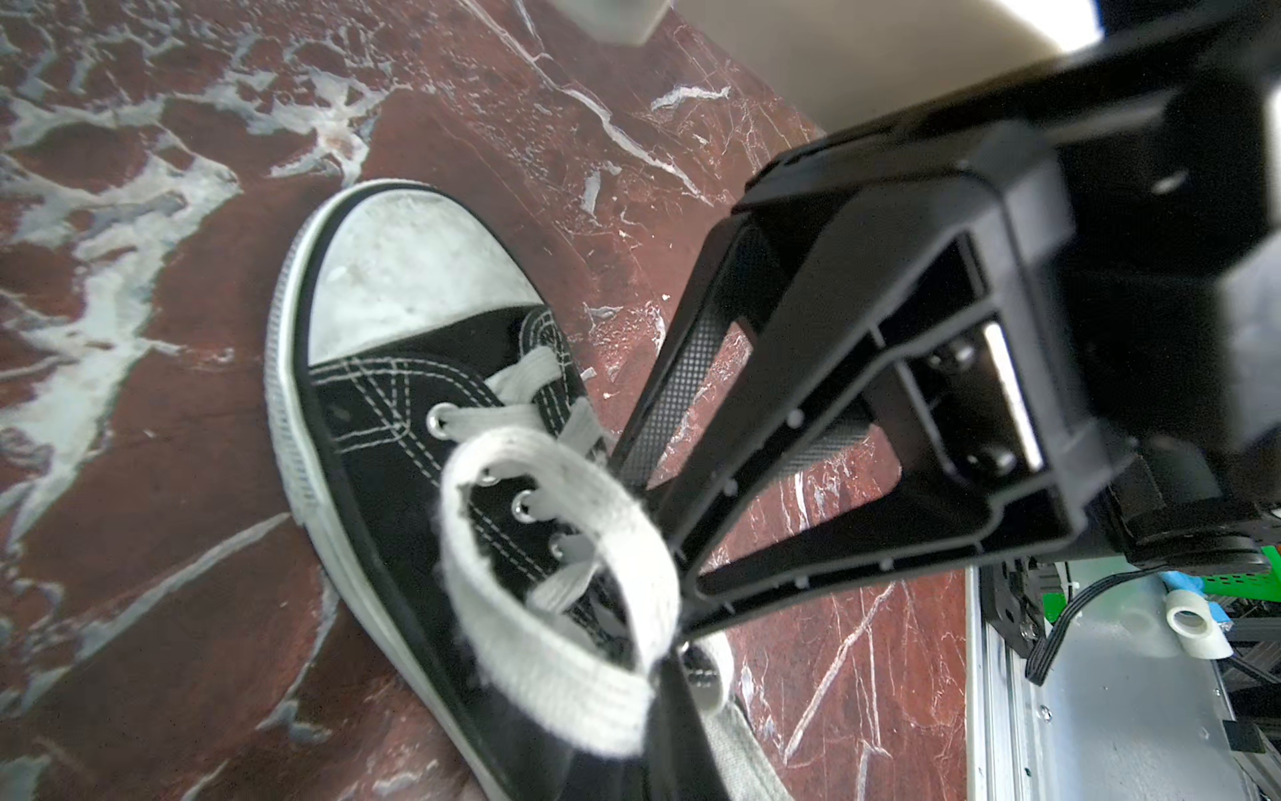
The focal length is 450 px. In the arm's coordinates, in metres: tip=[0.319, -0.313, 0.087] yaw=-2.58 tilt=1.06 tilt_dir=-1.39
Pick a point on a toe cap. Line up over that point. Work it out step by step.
Toe cap: at (409, 272)
Spot straight below the gripper: (639, 652)
Offset right in the image ≈ -0.060 m
Offset up in the image ≈ 0.091 m
Image right, in the arm's axes = (cos(yaw), sin(yaw)) = (cos(-2.58), sin(-2.58)) = (-0.846, -0.533)
Image up, in the arm's axes = (-sin(yaw), cos(yaw)) = (0.533, -0.846)
Move = offset right * image right + offset up * image up = -0.060 * (-0.846, -0.533) + 0.091 * (0.533, -0.846) = (0.099, -0.045) m
Goal = tip + move = (0.319, -0.313) + (0.099, -0.045) = (0.418, -0.358) m
Length of the move = sqrt(0.099^2 + (-0.045)^2) = 0.109 m
Lined up to begin with (within 0.02 m)? 0.109 >= 0.02, so no
